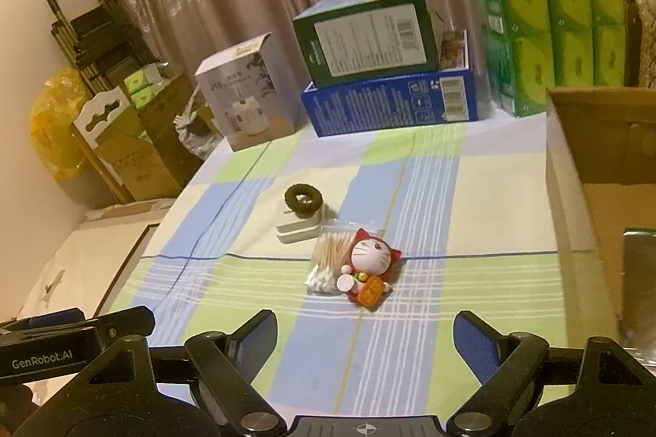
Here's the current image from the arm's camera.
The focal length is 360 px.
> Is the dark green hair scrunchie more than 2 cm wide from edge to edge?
Yes.
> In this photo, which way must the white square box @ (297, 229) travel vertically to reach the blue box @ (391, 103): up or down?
up
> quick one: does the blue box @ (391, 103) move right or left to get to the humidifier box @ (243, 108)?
left
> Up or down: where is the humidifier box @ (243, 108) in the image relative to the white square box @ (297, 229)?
up
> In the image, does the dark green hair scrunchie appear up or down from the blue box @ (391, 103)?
down
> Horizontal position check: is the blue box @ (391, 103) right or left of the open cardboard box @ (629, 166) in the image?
left
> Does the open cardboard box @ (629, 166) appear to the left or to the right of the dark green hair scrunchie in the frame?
right
